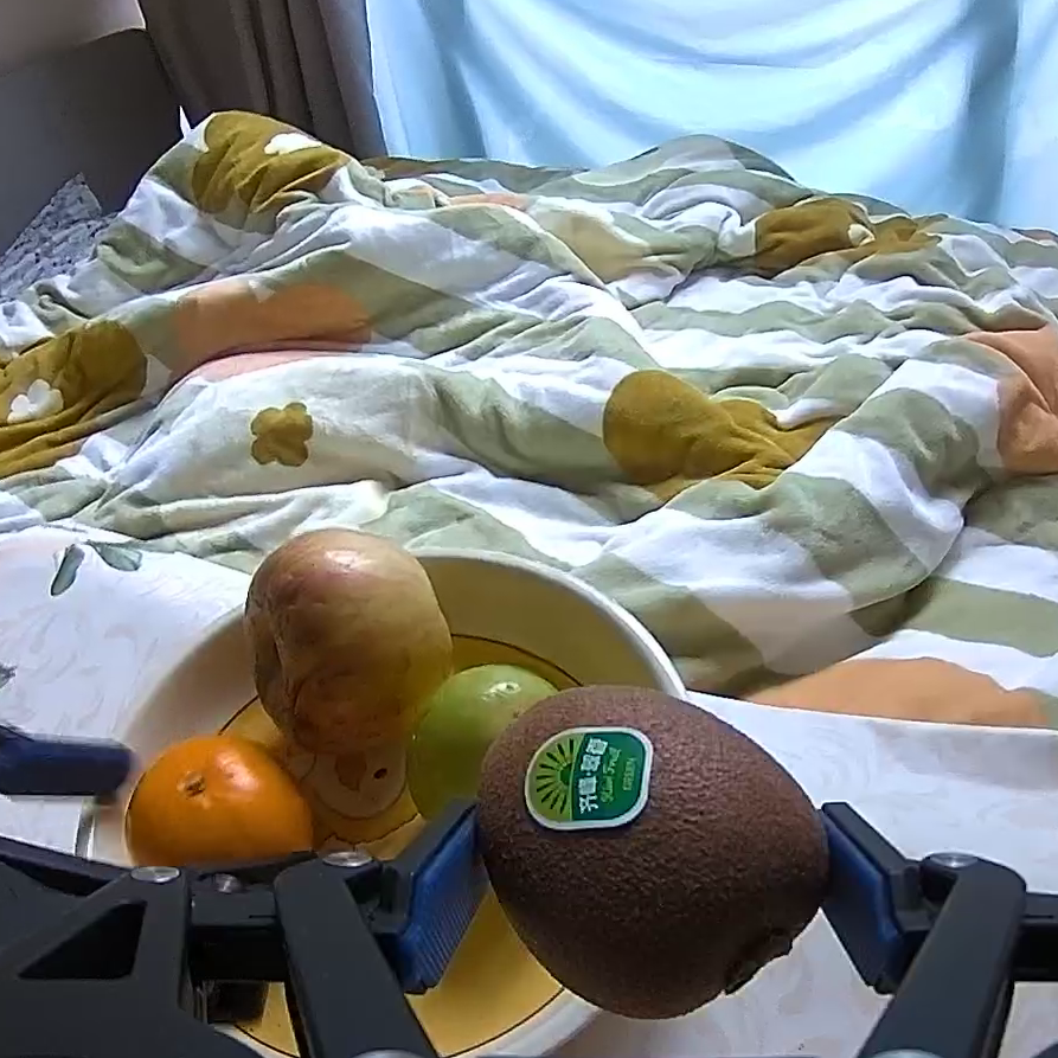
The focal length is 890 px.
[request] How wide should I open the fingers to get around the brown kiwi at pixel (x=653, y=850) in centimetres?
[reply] 5.1
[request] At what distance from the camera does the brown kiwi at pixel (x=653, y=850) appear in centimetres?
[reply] 11.3
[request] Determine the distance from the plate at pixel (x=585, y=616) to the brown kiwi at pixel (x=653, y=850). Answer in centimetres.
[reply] 17.8
